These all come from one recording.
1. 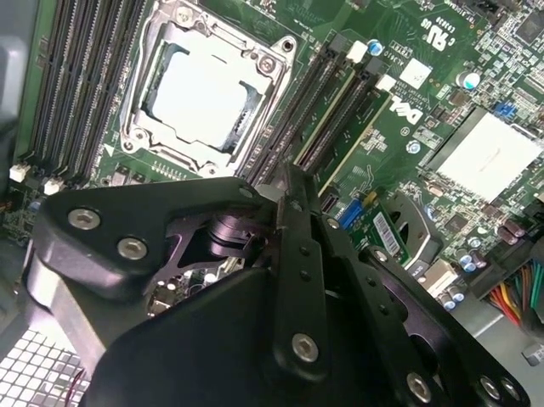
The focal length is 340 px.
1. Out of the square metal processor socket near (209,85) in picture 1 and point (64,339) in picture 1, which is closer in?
point (64,339) in picture 1
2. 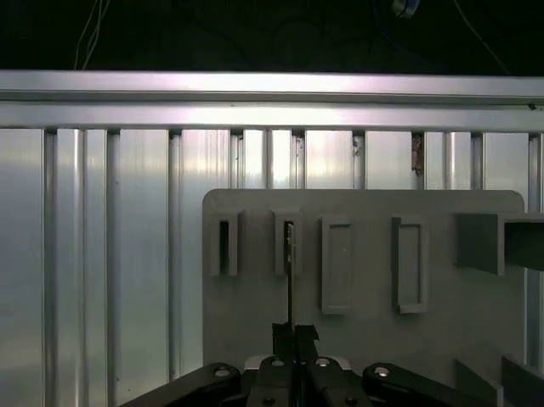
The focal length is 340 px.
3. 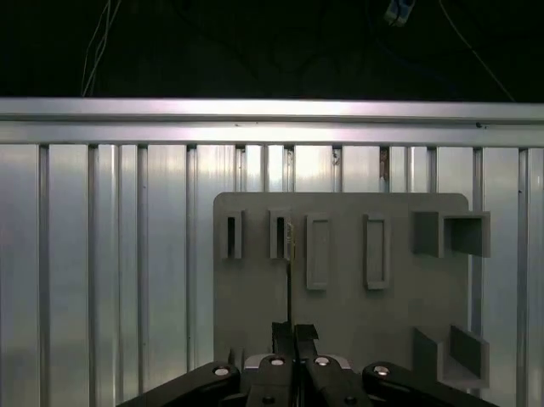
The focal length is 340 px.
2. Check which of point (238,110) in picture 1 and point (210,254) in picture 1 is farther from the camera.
point (238,110) in picture 1
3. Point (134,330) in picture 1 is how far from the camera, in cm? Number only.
6.1
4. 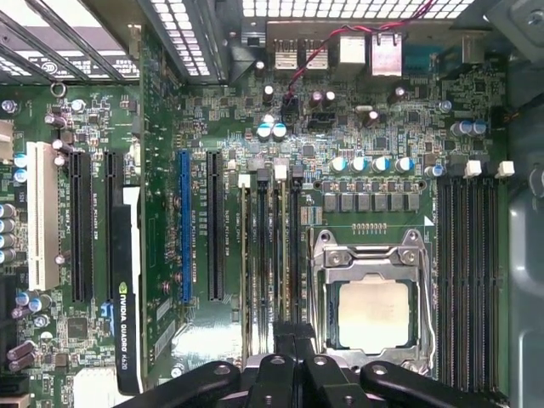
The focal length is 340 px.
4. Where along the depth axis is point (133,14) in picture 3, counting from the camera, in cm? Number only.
109.8
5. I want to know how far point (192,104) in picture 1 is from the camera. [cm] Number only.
18.2
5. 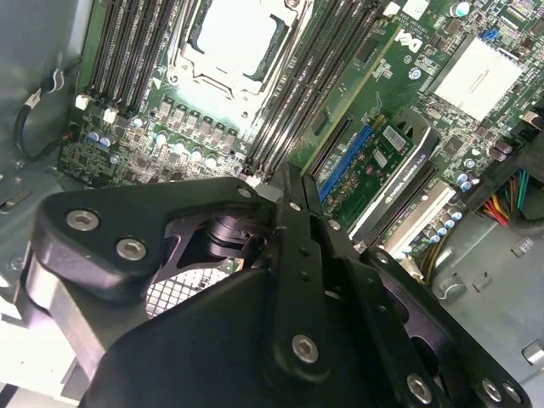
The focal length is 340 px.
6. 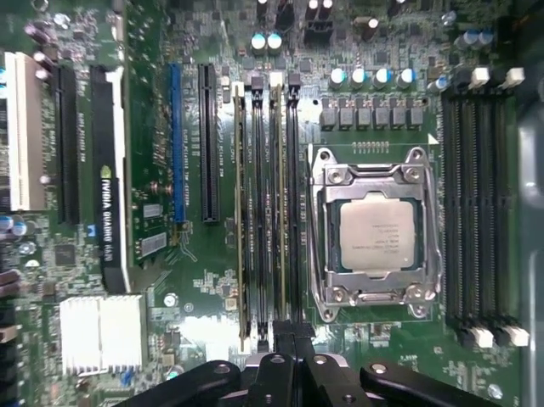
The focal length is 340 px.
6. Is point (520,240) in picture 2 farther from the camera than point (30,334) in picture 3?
No
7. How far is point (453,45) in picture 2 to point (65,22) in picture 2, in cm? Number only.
122.9
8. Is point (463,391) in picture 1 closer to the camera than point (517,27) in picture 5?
Yes
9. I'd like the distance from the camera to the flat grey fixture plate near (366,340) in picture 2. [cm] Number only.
21.2
